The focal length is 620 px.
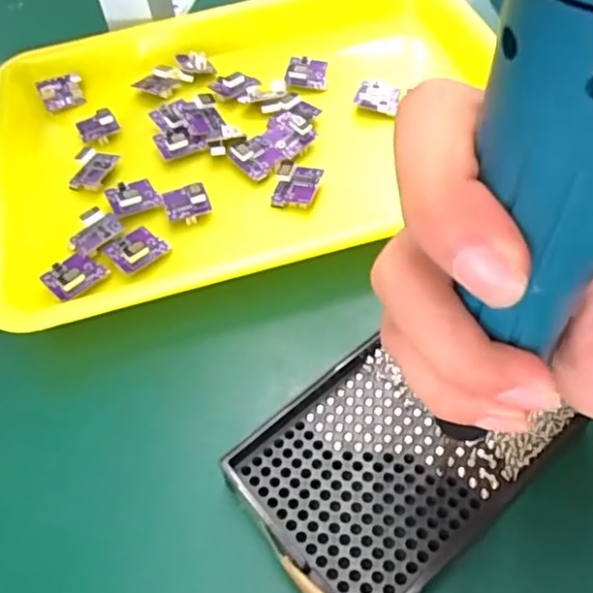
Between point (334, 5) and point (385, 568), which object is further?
point (334, 5)

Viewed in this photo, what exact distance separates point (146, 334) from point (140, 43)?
0.768 feet

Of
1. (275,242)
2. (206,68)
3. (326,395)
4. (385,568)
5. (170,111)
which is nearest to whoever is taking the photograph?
(385,568)

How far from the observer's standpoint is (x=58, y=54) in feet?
1.435

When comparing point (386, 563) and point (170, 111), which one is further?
point (170, 111)

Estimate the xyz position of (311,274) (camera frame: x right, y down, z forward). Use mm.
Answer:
(8, -11, 323)

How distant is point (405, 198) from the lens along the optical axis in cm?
12.6

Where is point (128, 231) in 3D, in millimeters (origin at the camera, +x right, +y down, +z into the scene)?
(-95, -37, 350)

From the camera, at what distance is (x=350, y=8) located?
17.83 inches

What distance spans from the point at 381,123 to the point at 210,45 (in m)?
0.143

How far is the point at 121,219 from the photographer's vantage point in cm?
35.6

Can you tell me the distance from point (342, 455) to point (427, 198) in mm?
164

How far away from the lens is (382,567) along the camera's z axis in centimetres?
23.5

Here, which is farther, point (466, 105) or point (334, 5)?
point (334, 5)

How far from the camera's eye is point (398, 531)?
243 mm

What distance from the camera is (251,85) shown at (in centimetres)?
41.9

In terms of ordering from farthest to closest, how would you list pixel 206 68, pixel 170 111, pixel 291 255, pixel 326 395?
pixel 206 68 → pixel 170 111 → pixel 291 255 → pixel 326 395

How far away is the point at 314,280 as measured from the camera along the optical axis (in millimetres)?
324

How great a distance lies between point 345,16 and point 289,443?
1.085 ft

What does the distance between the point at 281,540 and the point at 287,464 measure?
3.1cm

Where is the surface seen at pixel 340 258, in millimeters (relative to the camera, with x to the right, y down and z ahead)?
(23, -20, 322)

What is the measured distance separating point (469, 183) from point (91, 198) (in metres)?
0.306

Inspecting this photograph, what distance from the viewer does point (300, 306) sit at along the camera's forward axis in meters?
0.325
